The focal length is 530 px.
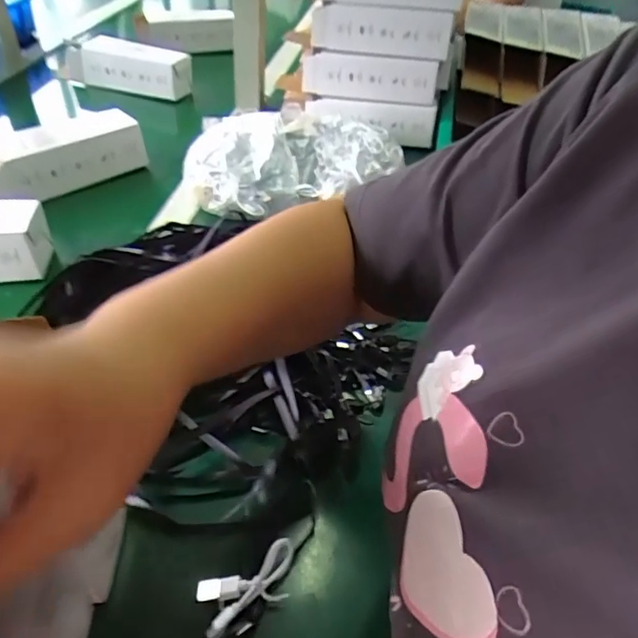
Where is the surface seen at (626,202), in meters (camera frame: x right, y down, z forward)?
(0.120, -0.045, 0.205)

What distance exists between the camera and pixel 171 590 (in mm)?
359

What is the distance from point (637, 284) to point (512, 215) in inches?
2.39

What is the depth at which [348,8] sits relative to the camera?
71.0 cm

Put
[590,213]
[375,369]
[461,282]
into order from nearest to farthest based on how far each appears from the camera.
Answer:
[590,213] < [461,282] < [375,369]

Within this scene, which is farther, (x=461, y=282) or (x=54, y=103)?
(x=54, y=103)

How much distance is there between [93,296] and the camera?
531 millimetres

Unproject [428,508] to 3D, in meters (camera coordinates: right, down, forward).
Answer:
(0.044, 0.076, 0.214)

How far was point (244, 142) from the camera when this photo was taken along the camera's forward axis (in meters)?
0.680

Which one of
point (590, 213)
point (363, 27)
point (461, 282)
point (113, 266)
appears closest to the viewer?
point (590, 213)

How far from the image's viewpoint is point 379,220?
321 mm

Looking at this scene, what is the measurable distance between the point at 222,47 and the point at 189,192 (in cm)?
69.7

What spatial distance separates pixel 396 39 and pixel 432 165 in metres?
0.521

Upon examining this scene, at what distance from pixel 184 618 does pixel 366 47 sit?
27.91 inches

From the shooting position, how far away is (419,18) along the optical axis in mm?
704

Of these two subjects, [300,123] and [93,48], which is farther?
[93,48]

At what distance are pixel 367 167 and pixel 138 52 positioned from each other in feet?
1.684

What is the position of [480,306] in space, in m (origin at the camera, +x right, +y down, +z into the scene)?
(0.076, -0.006, 0.248)

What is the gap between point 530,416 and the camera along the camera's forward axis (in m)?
0.199

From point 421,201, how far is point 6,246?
0.430m

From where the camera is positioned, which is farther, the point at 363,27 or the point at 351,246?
the point at 363,27

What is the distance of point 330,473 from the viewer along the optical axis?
413mm

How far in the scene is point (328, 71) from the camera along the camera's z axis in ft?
2.530
